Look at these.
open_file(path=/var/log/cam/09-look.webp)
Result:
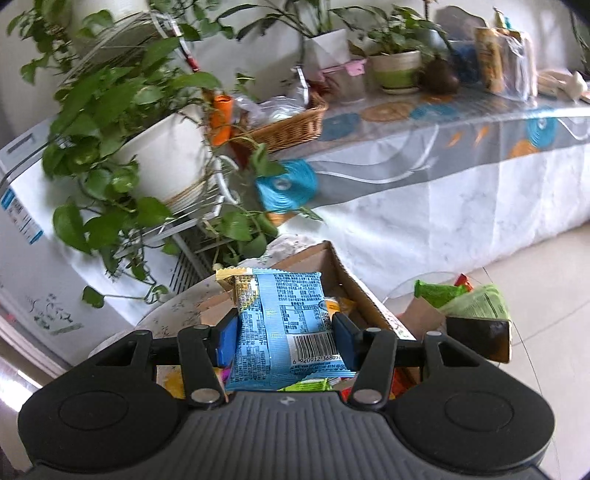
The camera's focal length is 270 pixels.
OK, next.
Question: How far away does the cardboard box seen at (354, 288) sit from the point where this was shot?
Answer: The cardboard box seen at (354, 288) sits about 31.9 centimetres away.

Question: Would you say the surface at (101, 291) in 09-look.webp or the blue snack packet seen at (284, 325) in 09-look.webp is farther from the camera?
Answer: The more distant is the surface at (101, 291) in 09-look.webp.

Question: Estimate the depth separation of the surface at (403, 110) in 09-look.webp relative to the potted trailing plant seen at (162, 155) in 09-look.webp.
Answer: I'd say 9.4 centimetres.

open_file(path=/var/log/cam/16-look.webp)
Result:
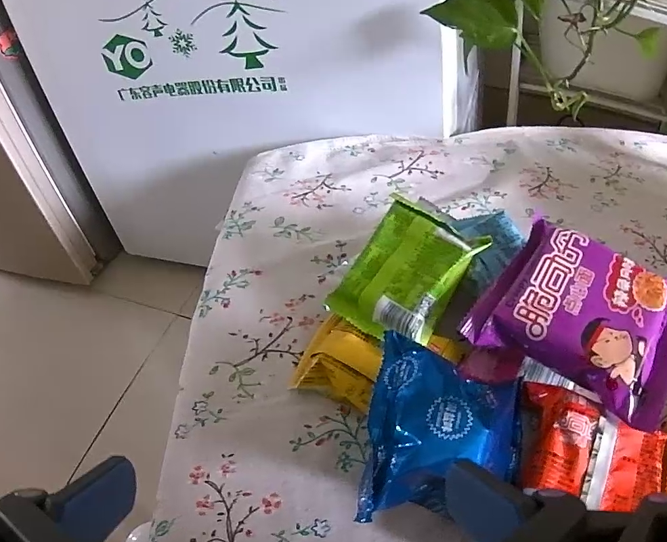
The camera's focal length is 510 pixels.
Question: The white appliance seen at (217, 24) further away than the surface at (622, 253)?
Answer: yes

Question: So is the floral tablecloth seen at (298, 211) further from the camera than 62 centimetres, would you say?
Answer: no

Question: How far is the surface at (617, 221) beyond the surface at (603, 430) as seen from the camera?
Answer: Something like 15.8 centimetres.

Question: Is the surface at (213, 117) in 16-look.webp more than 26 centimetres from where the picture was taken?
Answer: yes

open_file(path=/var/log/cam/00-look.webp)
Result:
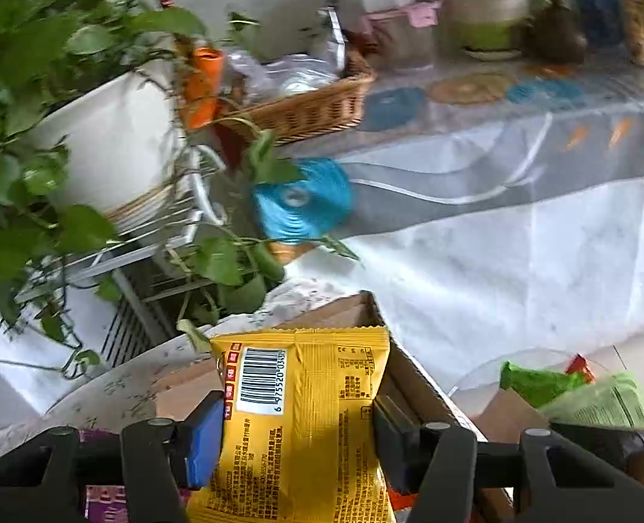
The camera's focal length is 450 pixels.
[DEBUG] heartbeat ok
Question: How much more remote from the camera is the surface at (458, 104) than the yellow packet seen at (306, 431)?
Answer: 38.4 centimetres farther.

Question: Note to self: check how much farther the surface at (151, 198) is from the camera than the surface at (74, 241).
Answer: Just about 8.6 centimetres.

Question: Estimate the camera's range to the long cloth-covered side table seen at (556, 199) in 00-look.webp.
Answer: Close to 48.5 centimetres.

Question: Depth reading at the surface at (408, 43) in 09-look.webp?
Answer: It's about 40.8 centimetres away.

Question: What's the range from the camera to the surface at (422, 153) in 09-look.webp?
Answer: 41.2 centimetres.

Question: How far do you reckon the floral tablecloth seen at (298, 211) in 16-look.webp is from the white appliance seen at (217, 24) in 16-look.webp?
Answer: I get 21.3 centimetres.

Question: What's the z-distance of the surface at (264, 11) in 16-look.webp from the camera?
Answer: 42.0 centimetres from the camera.

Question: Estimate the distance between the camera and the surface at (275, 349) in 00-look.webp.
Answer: I'd say 13.3 centimetres.

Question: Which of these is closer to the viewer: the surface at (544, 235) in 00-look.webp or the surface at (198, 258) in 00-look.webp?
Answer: The surface at (198, 258) in 00-look.webp is closer to the camera.

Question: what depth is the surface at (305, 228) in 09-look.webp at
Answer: 51.9 centimetres or so.

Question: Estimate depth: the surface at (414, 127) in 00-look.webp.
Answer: 48.0 centimetres, roughly.

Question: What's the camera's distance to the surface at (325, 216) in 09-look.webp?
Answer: It's about 50.1 centimetres away.

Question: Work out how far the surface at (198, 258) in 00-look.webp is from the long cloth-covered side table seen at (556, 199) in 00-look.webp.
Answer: 40.5 centimetres

